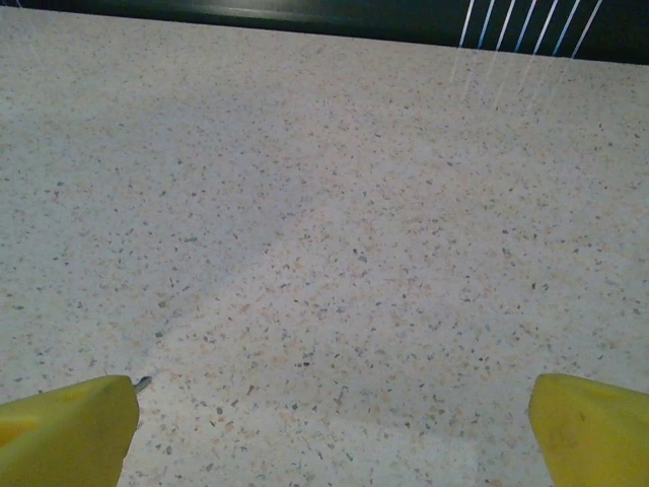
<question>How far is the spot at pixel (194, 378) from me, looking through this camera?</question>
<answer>0.183 m.</answer>
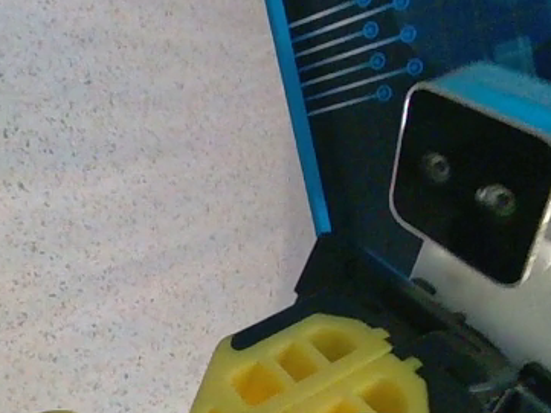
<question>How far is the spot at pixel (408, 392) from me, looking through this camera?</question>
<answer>0.138 m.</answer>
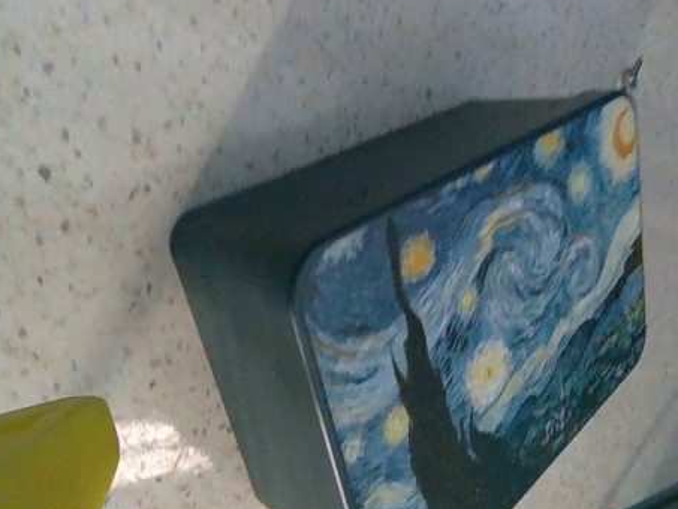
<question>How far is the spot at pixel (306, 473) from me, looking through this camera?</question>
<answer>0.171 m.</answer>
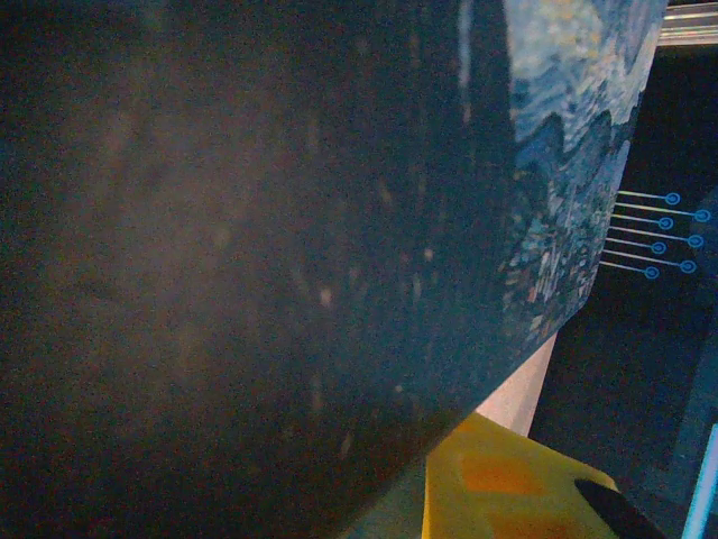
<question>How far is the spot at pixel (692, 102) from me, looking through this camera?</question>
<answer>0.626 m.</answer>
